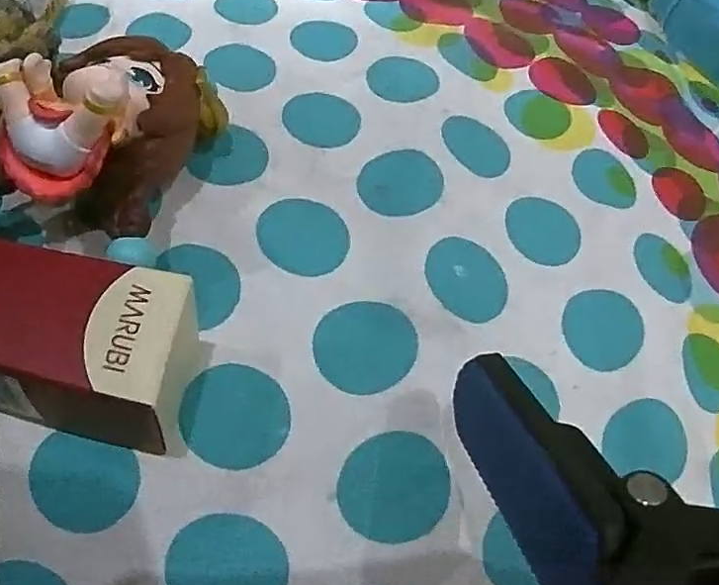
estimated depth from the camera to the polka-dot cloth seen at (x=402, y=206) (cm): 16.9
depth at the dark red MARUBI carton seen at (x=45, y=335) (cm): 10.2
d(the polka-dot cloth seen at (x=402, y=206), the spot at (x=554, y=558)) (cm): 11.0
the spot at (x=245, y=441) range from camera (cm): 12.8
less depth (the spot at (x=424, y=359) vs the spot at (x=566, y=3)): spot at (x=424, y=359)
